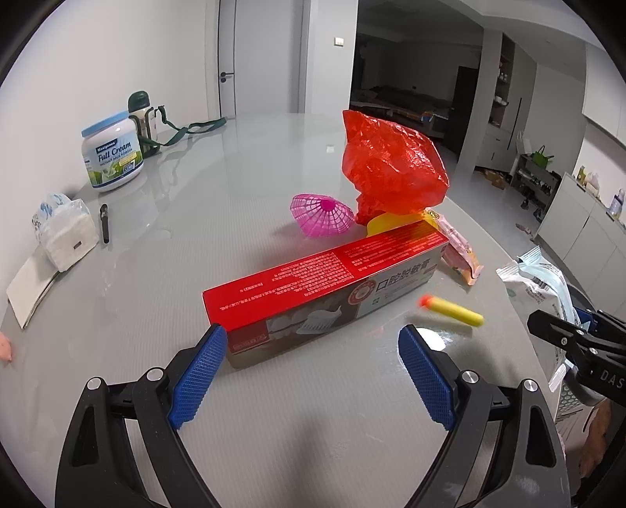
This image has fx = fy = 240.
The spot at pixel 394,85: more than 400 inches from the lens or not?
no
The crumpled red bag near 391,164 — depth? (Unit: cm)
Maybe 15.3 centimeters.
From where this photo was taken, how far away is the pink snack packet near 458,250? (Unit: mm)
Looks like 236 millimeters.
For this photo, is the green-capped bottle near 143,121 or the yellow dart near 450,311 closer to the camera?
It's the yellow dart.
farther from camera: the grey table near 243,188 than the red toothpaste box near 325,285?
yes
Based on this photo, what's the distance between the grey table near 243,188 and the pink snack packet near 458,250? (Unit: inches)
My estimate is 12.6 inches.
